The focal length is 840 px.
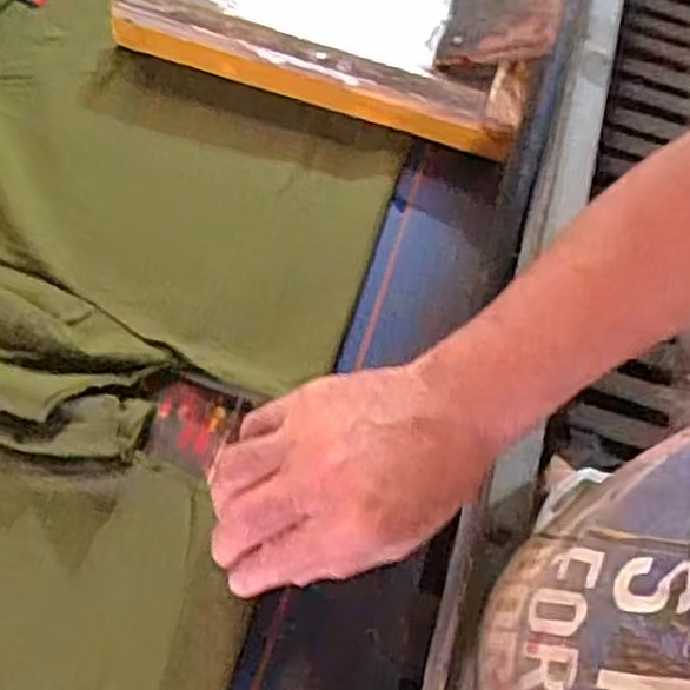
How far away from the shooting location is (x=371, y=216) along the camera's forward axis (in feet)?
1.921

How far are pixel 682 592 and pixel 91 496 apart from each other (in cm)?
31.1

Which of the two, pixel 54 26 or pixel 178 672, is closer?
pixel 178 672

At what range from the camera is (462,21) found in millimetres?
616

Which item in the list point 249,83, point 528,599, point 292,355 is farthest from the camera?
point 249,83

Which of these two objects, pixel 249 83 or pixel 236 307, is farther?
pixel 249 83

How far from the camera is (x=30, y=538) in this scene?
47.9cm

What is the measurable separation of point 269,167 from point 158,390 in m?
0.179

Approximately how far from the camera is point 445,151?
0.610 m

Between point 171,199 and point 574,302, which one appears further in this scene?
point 171,199

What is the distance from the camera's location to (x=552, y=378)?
45.0cm

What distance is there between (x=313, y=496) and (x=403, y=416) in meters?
0.061

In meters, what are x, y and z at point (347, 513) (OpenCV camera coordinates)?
(0.001, 0.078, 0.415)

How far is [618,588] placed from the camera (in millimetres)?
367

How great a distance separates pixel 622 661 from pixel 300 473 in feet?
0.522

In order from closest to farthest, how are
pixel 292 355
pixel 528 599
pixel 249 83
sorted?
pixel 528 599, pixel 292 355, pixel 249 83

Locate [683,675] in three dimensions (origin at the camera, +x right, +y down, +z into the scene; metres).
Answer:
(0.121, 0.116, 0.323)

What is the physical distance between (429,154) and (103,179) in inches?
9.32

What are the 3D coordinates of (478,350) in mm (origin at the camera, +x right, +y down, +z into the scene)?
(71, 1, 452)

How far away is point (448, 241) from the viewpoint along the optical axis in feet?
1.941

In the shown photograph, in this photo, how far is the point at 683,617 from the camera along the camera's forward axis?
12.95 inches

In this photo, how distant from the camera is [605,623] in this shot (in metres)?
0.364

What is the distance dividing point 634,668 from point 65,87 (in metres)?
0.511
